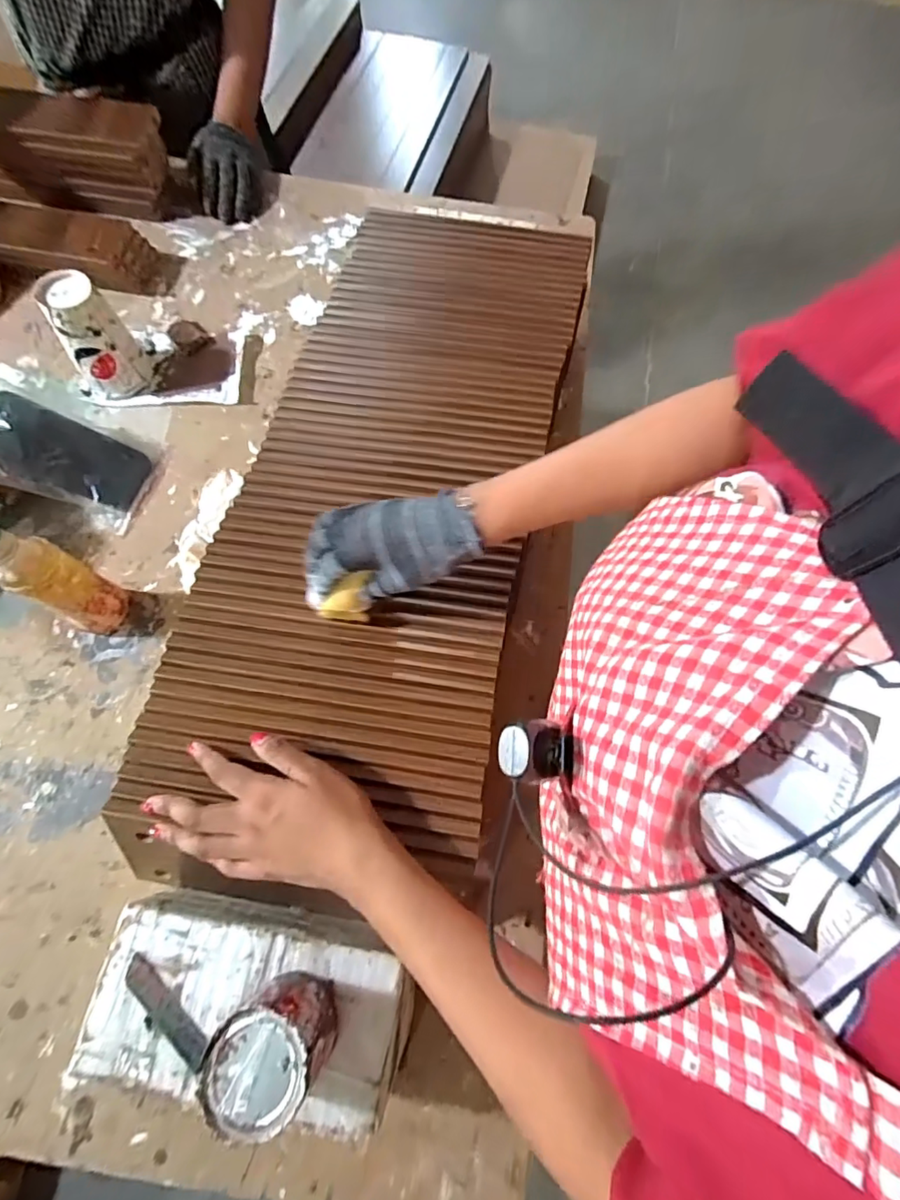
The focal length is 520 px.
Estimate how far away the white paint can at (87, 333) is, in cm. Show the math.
Endpoints: (50, 272), (136, 396)
Physical span ~ 18.8 cm
Span in pixels = sqrt((136 - 50)**2 + (396 - 272)**2) = 151 px
Distance = focal length * physical span / span in pixels = 520 * 18.8 / 151 = 64.7 cm
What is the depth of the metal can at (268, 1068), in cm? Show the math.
Endpoints: (312, 974), (221, 1138)
Physical span ~ 12.0 cm
Span in pixels = sqrt((312 - 221)**2 + (1138 - 974)**2) = 188 px
Distance = focal length * physical span / span in pixels = 520 * 12.0 / 188 = 33.2 cm
